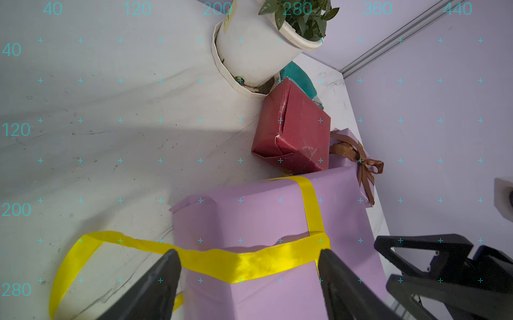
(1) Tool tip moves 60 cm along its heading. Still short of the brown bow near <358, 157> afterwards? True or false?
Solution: False.
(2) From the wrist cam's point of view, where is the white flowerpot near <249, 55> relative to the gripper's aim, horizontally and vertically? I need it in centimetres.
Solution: 0.5 cm left, 9.6 cm up.
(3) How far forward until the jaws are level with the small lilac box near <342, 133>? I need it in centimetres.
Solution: 34.2 cm.
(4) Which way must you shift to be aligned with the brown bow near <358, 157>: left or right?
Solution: Right.
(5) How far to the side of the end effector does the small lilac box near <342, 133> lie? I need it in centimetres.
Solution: 21.4 cm right.
